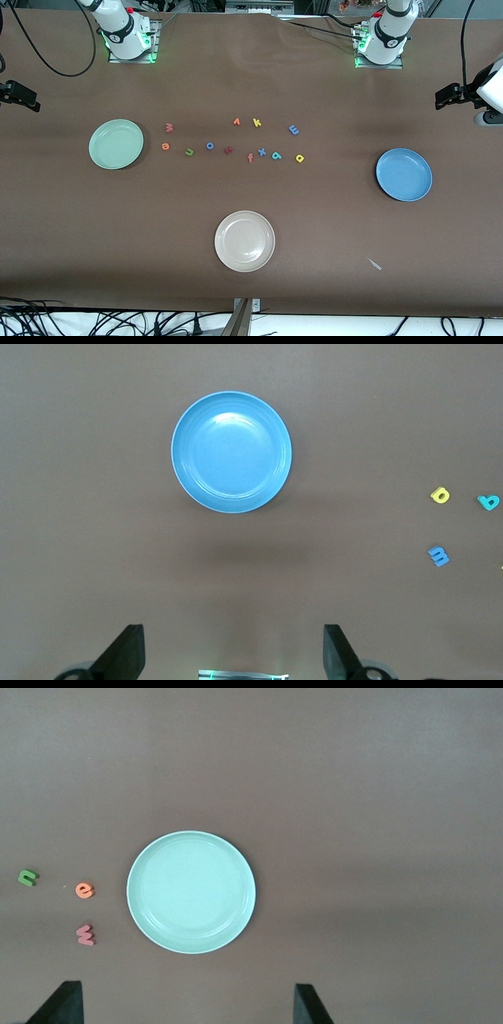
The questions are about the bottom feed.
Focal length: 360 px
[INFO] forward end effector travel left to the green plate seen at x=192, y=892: 41.0 centimeters
